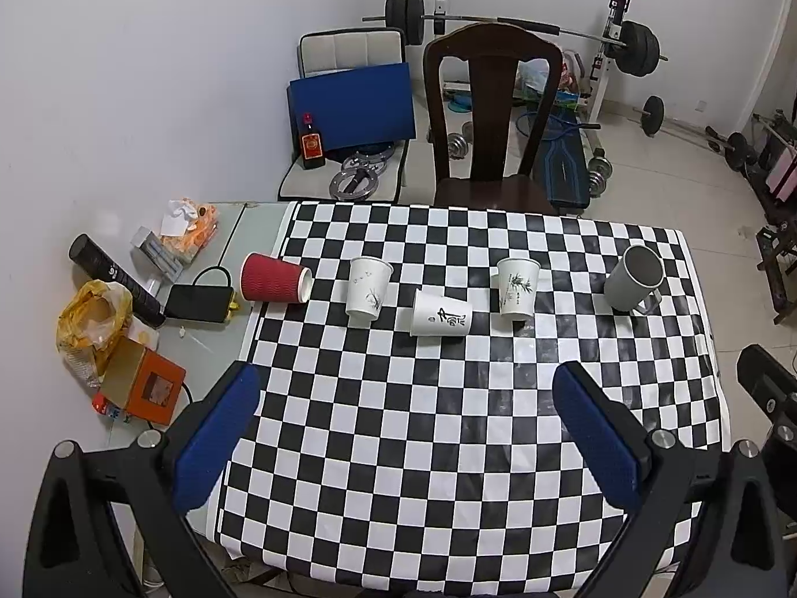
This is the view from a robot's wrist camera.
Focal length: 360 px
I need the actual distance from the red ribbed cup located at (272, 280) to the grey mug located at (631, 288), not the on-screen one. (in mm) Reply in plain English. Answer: Straight line: 589 mm.
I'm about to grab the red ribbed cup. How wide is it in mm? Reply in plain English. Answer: 71 mm, roughly.
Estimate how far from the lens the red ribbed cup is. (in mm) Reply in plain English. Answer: Roughly 554 mm from the viewpoint.
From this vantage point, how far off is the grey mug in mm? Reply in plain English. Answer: Approximately 490 mm.
